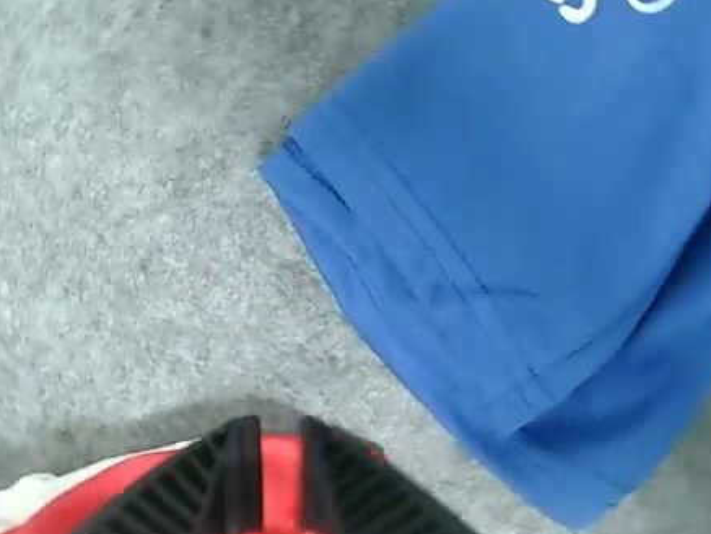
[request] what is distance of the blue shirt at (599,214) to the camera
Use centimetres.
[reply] Approximately 22.3 centimetres.
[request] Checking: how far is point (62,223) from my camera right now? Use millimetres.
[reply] Approximately 253 millimetres.
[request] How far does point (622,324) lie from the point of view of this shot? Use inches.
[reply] Approximately 8.9 inches.
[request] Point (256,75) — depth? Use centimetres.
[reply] Approximately 23.8 centimetres.
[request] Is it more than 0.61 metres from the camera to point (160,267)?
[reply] Nope.
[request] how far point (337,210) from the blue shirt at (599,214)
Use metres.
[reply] Approximately 0.078 metres.
